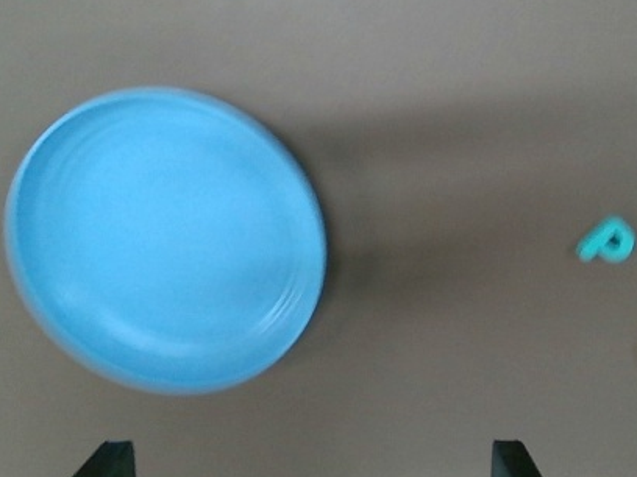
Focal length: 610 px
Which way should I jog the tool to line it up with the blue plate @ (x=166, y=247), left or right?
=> left
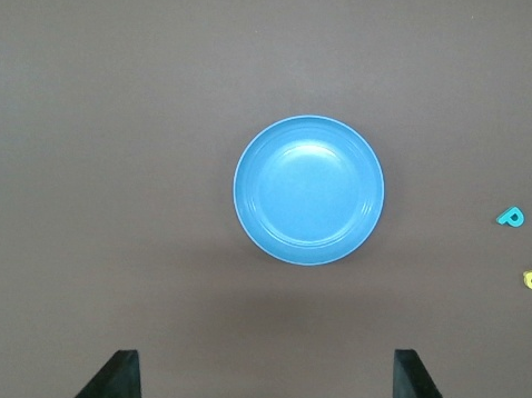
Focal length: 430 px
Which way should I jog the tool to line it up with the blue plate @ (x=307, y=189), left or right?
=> right
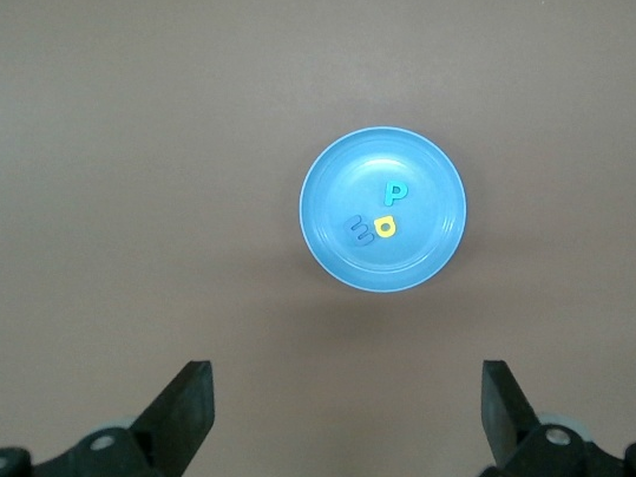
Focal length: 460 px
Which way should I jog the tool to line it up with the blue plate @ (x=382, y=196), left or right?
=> right
